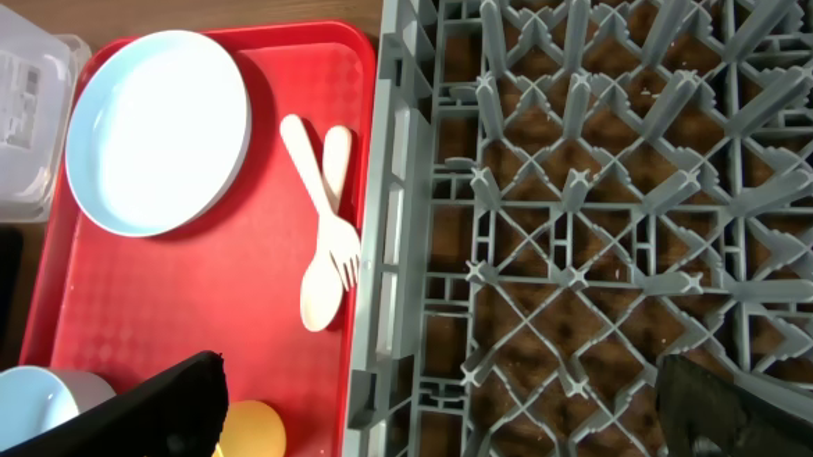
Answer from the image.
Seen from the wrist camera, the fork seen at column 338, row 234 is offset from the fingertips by three inches to the left.
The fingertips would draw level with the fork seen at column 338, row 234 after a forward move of nine inches.
